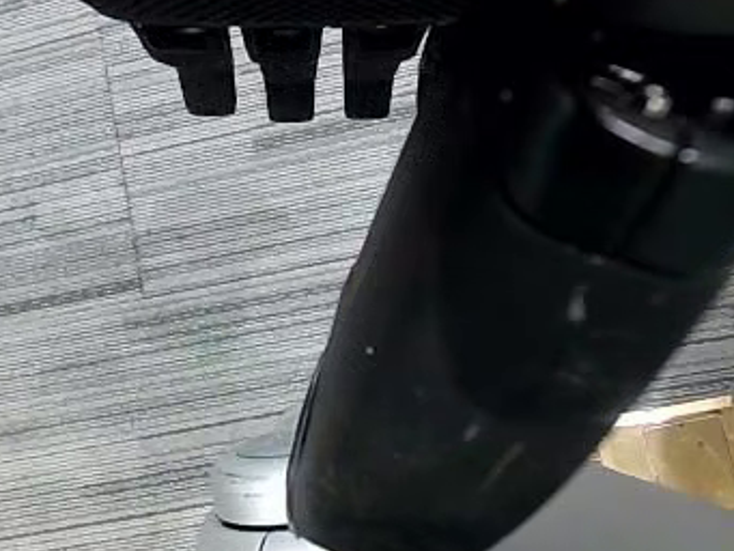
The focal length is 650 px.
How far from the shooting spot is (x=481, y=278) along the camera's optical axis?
6.0 centimetres

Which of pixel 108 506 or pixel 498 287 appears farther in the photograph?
pixel 108 506

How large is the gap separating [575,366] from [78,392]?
0.600 meters

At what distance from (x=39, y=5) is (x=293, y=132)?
0.930ft

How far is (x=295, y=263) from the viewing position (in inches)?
22.33

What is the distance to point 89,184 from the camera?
589 mm

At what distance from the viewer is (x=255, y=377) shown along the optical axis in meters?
0.569

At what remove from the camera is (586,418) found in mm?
67

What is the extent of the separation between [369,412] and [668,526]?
0.219 feet

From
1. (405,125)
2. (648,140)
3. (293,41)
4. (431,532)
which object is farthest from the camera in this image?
(405,125)

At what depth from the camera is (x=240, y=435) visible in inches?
22.41

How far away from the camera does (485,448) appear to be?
7.3 centimetres

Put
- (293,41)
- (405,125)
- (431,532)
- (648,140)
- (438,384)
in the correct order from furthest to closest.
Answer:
(405,125) → (293,41) → (431,532) → (438,384) → (648,140)

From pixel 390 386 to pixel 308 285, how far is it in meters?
0.493

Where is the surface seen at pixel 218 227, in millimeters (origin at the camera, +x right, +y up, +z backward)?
(-133, 44, -576)

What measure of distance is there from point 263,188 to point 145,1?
0.507 meters

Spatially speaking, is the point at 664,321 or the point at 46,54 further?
the point at 46,54

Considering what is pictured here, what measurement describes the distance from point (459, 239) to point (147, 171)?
0.573 m

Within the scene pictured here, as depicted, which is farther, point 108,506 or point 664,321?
point 108,506

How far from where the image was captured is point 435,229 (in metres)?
0.061

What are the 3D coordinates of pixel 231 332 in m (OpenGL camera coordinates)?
(-0.119, -0.049, -0.573)

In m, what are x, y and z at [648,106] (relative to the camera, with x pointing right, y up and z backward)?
(0.021, 0.013, -0.048)

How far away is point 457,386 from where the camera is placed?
68 mm
